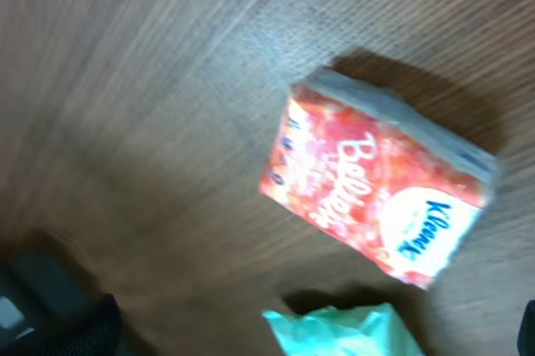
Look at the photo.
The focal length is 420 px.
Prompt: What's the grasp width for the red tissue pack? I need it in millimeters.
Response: 71

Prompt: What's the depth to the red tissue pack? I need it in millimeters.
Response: 137

